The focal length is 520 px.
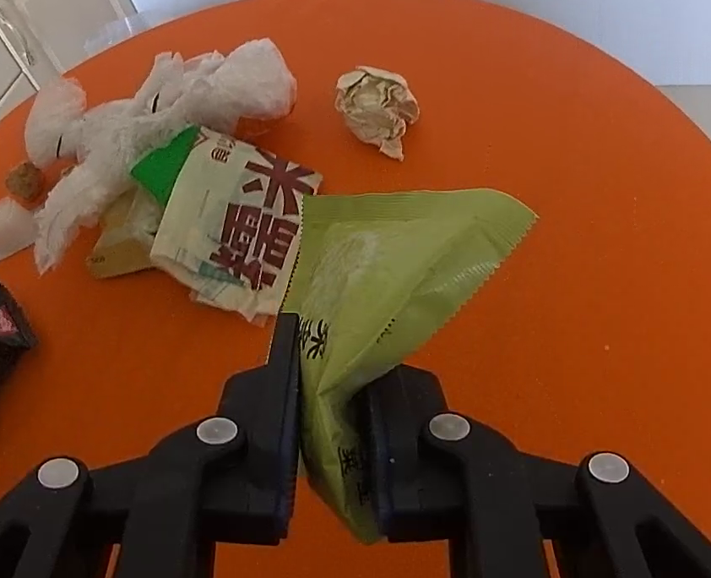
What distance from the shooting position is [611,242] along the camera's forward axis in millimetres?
180

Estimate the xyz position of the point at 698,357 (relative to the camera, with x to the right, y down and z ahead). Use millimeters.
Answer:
(117, 28, 150)

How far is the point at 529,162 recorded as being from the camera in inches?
8.15

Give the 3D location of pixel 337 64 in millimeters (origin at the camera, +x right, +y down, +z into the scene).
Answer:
(-9, -122, 266)

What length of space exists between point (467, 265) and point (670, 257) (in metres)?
0.130

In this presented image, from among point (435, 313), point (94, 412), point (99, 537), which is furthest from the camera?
point (94, 412)

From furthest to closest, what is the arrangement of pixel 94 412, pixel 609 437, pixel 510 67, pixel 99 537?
pixel 510 67
pixel 94 412
pixel 609 437
pixel 99 537

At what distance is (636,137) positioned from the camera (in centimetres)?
20.1

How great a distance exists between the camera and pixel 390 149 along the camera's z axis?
0.222 m

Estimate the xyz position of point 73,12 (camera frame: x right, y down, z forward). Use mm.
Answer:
(-596, -562, 864)

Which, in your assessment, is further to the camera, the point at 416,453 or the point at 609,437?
the point at 609,437

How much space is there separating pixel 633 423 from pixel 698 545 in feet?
0.320

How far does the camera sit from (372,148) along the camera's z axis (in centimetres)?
22.8

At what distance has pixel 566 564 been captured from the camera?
0.072 metres

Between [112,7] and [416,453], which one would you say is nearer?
[416,453]

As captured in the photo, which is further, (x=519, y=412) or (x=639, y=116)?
(x=639, y=116)

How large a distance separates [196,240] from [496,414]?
126 mm

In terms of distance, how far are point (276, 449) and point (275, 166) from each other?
0.505ft

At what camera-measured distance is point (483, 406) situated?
0.530 feet

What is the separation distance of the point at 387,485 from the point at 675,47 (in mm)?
1325

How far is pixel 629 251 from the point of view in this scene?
17.6 cm

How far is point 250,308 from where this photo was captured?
0.630ft

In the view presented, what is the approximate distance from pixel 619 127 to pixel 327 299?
0.583ft
